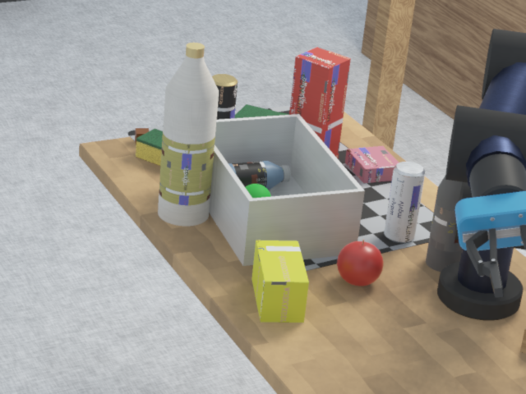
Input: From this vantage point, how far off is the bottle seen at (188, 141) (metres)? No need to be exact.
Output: 2.3
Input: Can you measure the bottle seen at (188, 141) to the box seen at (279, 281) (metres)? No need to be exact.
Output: 0.3
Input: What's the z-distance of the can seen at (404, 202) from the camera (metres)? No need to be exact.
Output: 2.3
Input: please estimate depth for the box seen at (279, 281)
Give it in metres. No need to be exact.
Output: 2.1
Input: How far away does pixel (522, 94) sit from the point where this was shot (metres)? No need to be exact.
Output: 1.9
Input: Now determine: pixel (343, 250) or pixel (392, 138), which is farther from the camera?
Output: pixel (392, 138)
